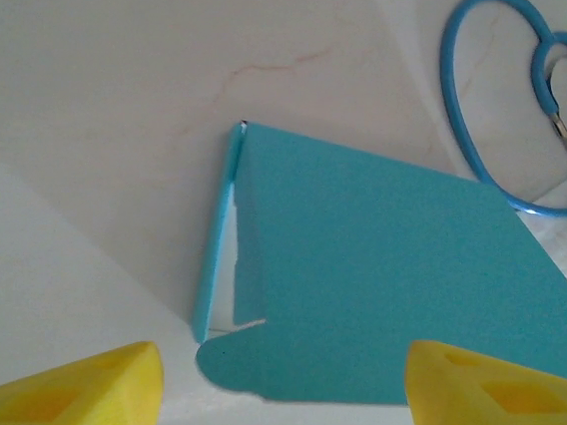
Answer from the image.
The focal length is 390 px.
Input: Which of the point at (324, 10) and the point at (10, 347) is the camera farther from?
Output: the point at (324, 10)
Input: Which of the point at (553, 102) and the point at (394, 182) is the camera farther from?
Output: the point at (553, 102)
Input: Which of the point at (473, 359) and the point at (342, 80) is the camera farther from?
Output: the point at (342, 80)
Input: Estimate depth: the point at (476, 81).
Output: 31.5 cm
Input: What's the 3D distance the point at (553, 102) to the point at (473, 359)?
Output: 33.8 cm
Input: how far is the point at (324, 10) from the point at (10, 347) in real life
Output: 28.6 cm
